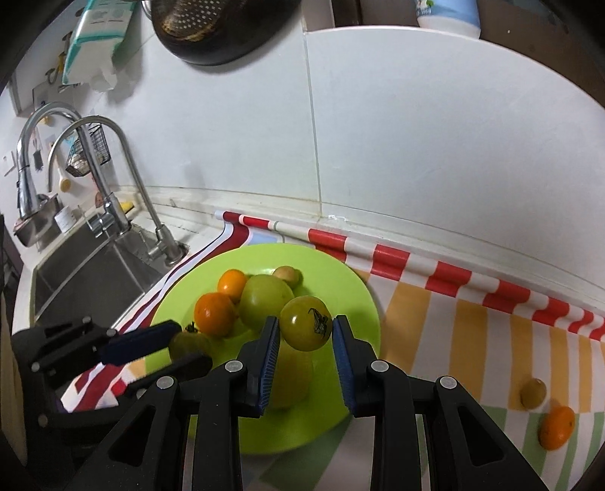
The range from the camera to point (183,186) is 0.364 m.
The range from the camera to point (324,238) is 0.247 m.
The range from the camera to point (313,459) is 0.119 m.
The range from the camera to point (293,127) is 0.208 m.
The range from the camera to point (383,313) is 0.209 m.
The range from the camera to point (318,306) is 0.118 m.
